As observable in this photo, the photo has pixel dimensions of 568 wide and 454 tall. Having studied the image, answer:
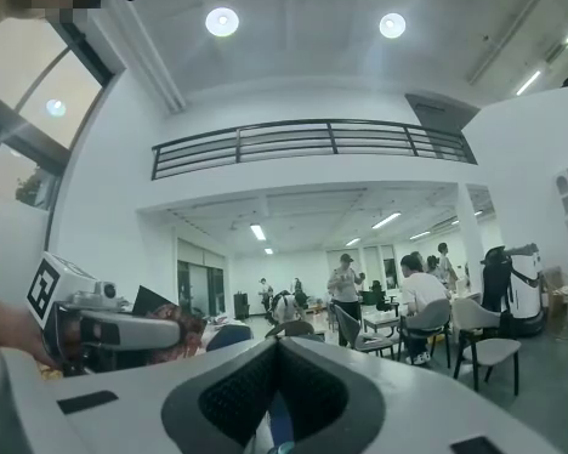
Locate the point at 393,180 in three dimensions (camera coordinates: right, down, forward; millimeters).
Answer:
(1776, -777, 2727)

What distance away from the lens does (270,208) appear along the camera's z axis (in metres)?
3.89

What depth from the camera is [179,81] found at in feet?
10.46

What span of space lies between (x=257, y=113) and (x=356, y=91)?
239.1cm

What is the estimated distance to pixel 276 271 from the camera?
619.2 centimetres

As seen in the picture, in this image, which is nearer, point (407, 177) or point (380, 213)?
point (407, 177)

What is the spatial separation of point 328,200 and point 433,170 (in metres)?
2.12

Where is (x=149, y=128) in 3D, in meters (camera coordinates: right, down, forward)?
(-2.699, -2.083, 3.022)

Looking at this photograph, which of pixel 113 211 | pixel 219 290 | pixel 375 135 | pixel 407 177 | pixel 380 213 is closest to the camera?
pixel 113 211

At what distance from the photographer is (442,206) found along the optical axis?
436.6 cm

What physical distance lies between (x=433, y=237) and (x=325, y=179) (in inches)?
245.51

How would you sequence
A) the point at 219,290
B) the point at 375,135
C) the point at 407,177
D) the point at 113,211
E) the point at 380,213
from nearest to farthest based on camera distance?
the point at 113,211 → the point at 407,177 → the point at 375,135 → the point at 380,213 → the point at 219,290

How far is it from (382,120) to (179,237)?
527.7cm

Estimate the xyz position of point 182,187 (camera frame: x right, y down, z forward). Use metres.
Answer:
(-1.662, -0.675, 2.775)

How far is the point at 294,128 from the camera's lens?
3.22 metres

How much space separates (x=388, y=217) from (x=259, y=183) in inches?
136.66

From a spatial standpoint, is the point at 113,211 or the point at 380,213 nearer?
the point at 113,211

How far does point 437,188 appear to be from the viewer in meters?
3.46

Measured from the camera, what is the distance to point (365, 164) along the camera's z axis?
9.119 ft

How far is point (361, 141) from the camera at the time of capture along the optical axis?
3.15m

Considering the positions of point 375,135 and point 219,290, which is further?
point 219,290

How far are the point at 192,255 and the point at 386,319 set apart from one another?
4.78m

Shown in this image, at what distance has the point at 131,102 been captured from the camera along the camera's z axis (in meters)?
2.43
